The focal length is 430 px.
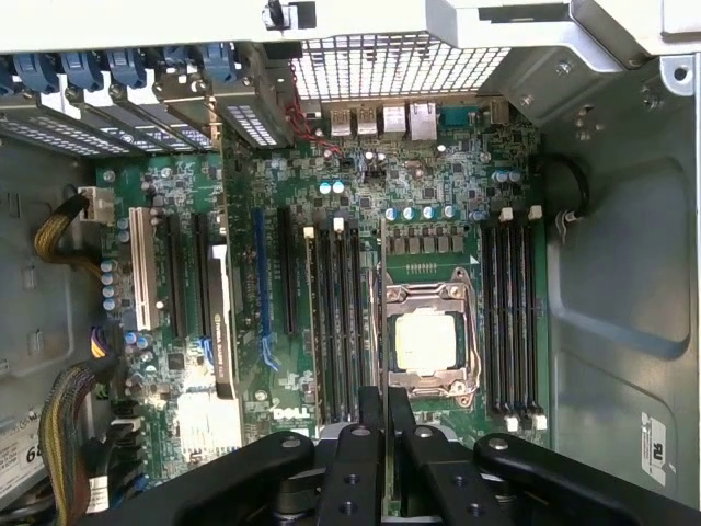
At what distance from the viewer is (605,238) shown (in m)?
0.24

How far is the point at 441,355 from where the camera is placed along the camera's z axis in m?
0.31

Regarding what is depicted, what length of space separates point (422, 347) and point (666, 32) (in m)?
0.22

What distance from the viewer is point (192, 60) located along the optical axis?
0.634 ft

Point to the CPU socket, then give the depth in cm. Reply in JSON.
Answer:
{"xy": [427, 336], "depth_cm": 30.7}

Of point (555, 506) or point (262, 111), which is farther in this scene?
point (262, 111)

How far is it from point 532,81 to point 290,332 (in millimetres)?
216

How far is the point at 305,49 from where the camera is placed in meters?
0.20

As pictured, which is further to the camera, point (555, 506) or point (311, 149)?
point (311, 149)

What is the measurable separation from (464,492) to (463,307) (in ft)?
0.78

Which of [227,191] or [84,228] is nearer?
[227,191]

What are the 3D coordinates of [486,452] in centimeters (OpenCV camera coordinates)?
(3.1, 4.2, 9.8)

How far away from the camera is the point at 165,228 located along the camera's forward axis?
0.30 metres

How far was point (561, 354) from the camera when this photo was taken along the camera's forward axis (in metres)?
0.30

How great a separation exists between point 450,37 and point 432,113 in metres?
0.11

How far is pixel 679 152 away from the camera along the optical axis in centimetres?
17.2

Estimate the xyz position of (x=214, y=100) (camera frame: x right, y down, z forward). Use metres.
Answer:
(-0.065, -0.081, 0.206)

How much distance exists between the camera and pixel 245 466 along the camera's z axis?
0.296ft
